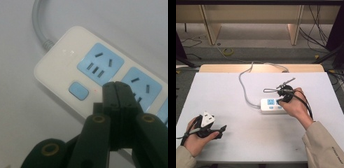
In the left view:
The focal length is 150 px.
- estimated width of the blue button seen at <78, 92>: 1 centimeter.
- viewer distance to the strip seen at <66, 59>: 15 centimeters.
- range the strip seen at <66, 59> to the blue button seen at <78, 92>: 4 centimeters.
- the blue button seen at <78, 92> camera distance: 14 centimeters.
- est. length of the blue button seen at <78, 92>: 2 centimeters.
